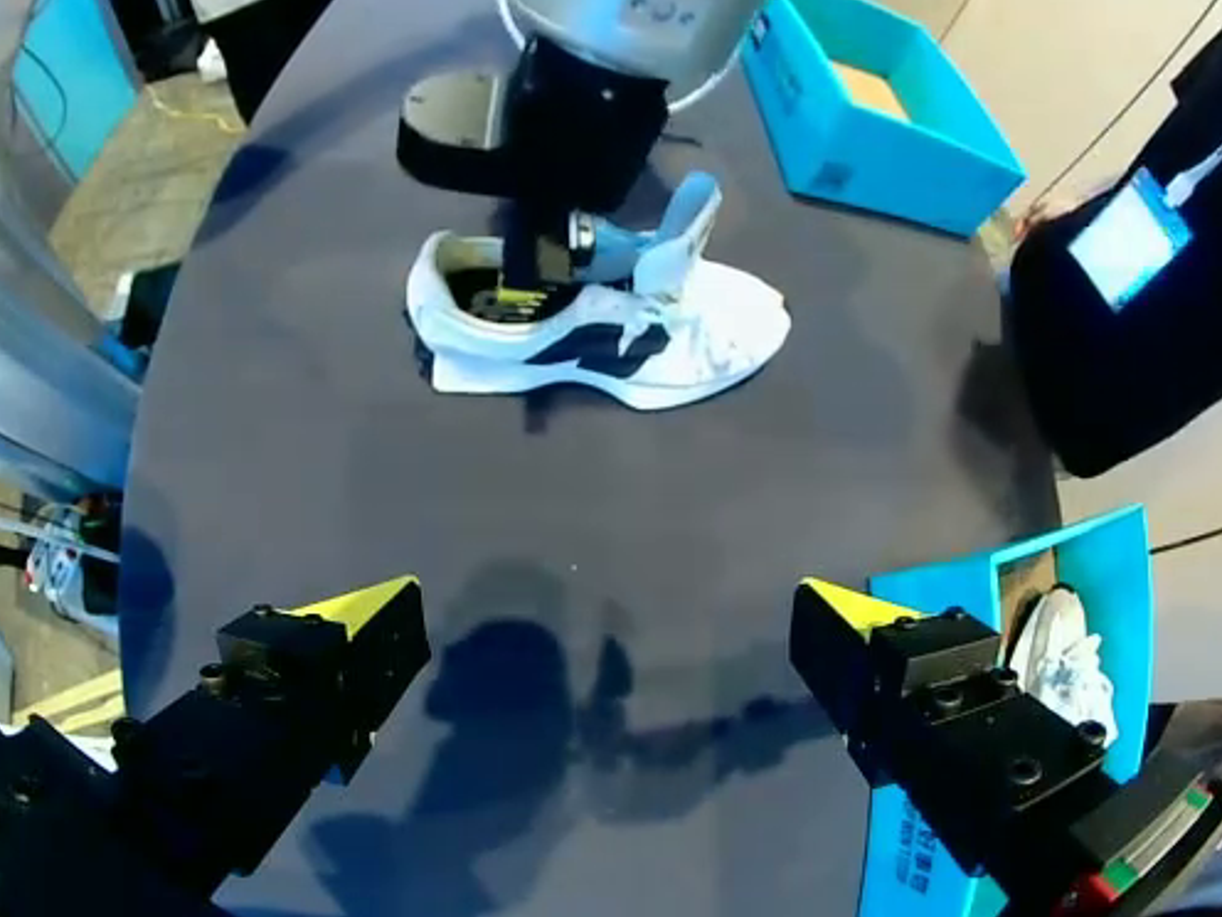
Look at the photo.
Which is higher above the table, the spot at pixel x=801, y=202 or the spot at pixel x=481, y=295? The spot at pixel x=481, y=295.
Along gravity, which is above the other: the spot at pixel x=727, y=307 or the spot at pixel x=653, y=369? The spot at pixel x=727, y=307.
